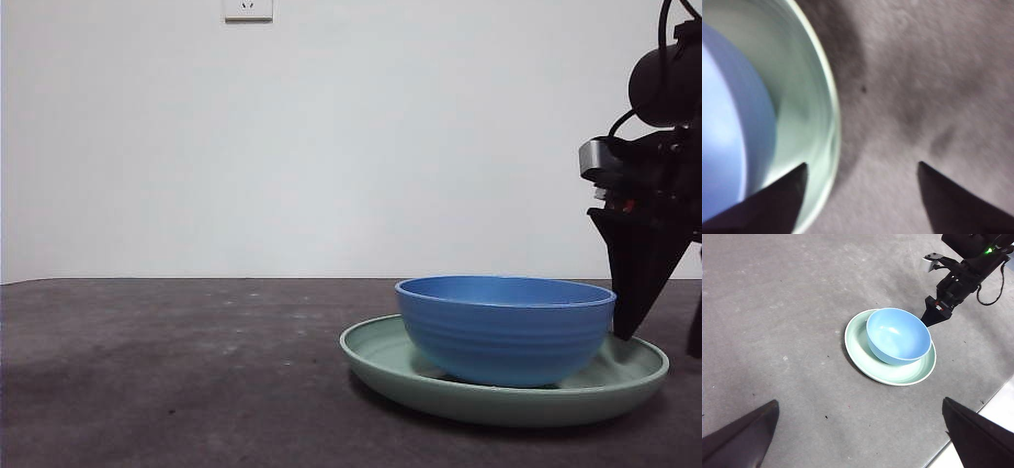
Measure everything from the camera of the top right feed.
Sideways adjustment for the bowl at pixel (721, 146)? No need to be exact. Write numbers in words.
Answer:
Left: ten centimetres
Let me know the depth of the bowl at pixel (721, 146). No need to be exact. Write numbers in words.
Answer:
Sixteen centimetres
